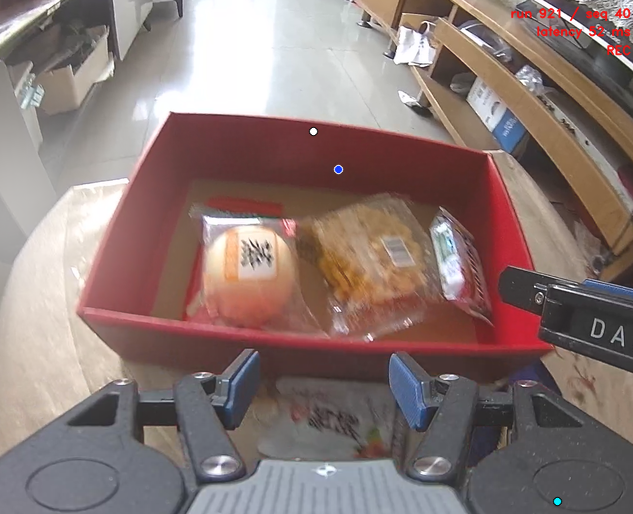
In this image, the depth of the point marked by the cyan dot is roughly 4 cm.
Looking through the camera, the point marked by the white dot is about 27 cm away.
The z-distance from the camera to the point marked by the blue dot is 30 cm.
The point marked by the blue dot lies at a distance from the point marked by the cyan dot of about 28 cm.
